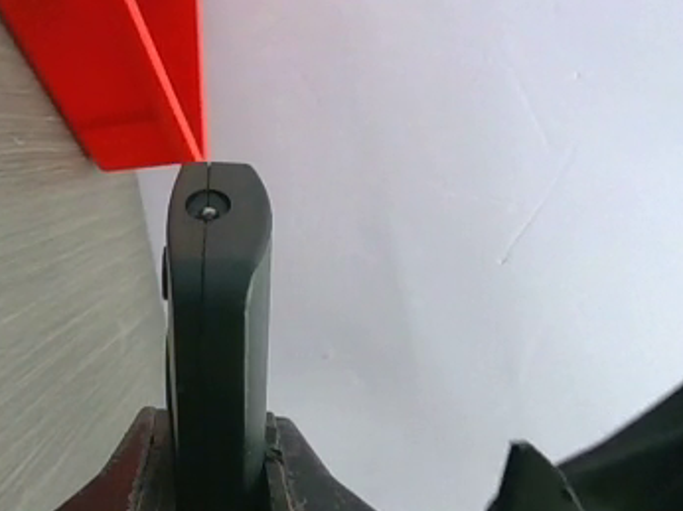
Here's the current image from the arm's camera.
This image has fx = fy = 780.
the surface at (x=597, y=452) depth: 0.26 m
greater camera distance (the surface at (x=229, y=385), the surface at (x=312, y=364)): The surface at (x=312, y=364)
viewer distance to the surface at (x=18, y=330): 0.38 m
depth at the surface at (x=468, y=75): 0.71 m
